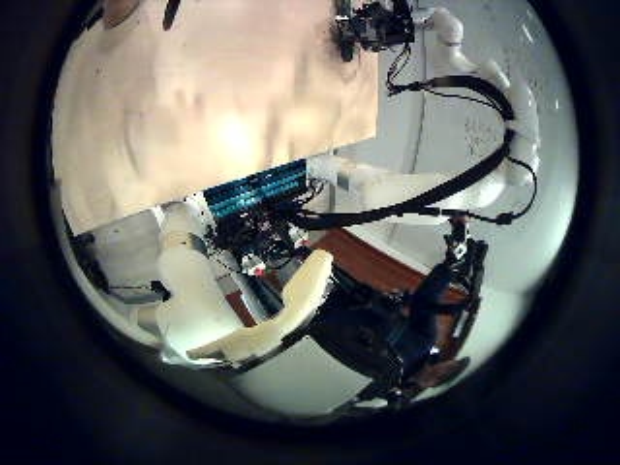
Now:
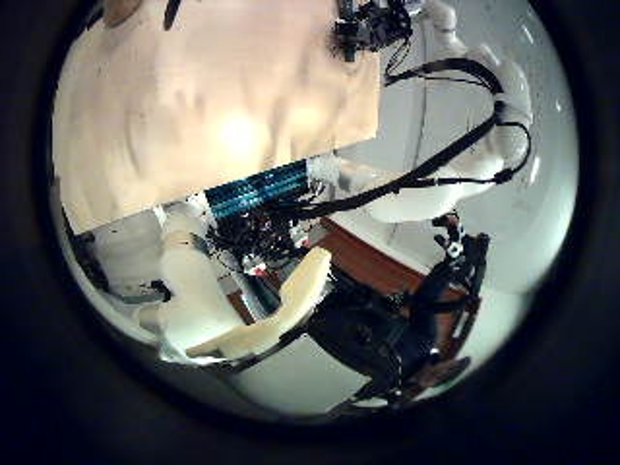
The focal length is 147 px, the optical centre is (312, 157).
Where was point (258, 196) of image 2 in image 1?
[256, 196]
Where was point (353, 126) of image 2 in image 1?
[352, 126]
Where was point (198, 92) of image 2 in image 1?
[197, 92]
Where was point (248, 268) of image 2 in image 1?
[248, 268]
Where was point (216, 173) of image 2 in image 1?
[215, 174]
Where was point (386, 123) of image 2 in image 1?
[386, 122]
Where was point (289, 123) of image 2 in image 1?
[288, 122]
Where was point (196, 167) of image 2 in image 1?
[195, 167]
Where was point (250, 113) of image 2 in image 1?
[249, 113]
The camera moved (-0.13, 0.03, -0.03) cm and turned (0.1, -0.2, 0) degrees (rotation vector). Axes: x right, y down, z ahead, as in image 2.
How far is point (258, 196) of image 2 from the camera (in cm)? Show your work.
Same point in image 1: (256, 196)
Lens distortion: small
With the camera's turn undone = (256, 196) rotated by (-0.1, 0.2, 0) degrees = (257, 196)
Parallax in x = 257 − 258 = -1 px, too small to triangulate
Depth by eye ≈ 42.0 cm
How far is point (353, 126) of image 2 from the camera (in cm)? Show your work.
Same point in image 1: (352, 126)
Lens distortion: small
With the camera's turn undone = (352, 126) rotated by (-0.1, 0.2, 0) degrees = (353, 126)
Parallax in x = 353 − 353 = 0 px, too small to triangulate
Depth by eye ≈ 56.7 cm
